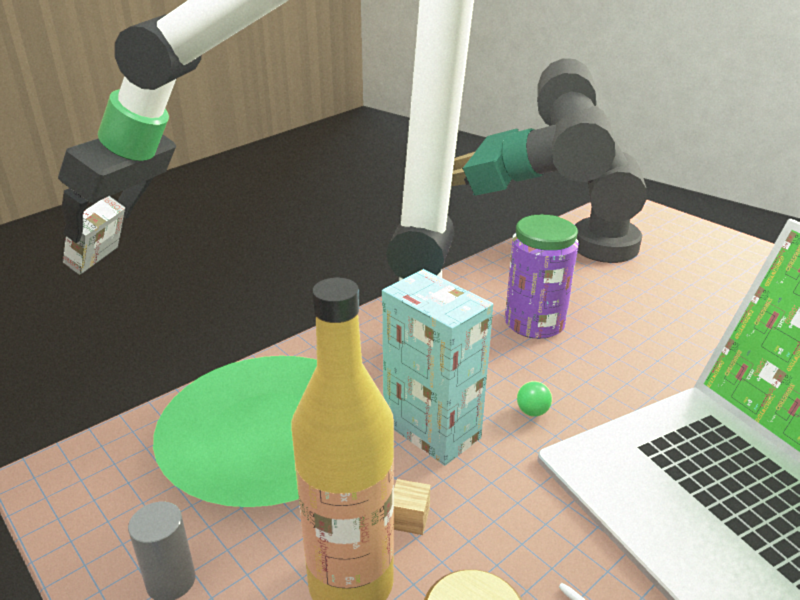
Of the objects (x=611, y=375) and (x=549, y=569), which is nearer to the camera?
(x=549, y=569)

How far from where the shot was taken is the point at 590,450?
0.736 meters

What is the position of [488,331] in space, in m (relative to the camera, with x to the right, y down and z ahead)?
(0.088, 0.031, 0.687)

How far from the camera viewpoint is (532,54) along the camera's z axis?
12.476ft

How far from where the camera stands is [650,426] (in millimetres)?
768

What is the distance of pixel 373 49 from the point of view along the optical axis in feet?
14.802

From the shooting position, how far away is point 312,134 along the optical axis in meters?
4.252

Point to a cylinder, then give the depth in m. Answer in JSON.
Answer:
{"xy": [162, 550], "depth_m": 0.563}

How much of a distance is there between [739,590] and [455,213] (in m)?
2.777

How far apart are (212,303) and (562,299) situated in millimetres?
1936

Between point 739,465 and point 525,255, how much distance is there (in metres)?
0.336

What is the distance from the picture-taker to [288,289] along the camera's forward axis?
2694mm

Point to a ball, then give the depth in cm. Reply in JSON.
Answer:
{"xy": [534, 399], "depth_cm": 77.5}

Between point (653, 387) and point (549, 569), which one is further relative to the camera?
point (653, 387)

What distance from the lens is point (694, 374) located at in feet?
2.844

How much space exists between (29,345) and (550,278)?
2100 mm

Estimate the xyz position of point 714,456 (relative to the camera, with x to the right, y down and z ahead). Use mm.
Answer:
(330, 164, 728)

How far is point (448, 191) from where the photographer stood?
762 mm

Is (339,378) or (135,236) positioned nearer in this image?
(339,378)
